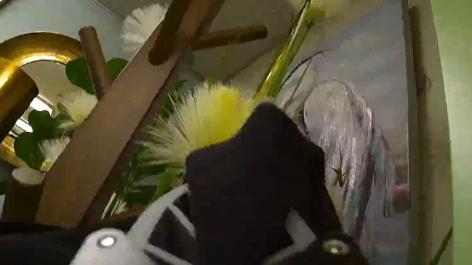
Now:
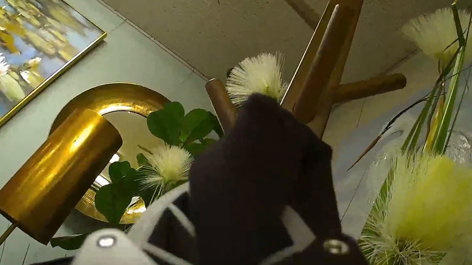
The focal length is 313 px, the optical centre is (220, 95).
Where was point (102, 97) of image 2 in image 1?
[23, 47]
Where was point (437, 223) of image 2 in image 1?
[215, 137]
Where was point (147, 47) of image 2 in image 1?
out of view
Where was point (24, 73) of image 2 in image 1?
out of view
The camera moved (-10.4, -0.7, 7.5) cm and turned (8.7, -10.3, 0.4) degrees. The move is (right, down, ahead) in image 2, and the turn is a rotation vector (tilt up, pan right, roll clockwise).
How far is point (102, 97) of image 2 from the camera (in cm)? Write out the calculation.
Same point in image 1: (23, 47)
Lens distortion: too large to triangulate
Estimated depth ≈ 163.5 cm
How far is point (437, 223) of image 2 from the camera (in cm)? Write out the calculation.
Same point in image 1: (215, 137)
Lens distortion: too large to triangulate
Estimated depth ≈ 19.6 cm
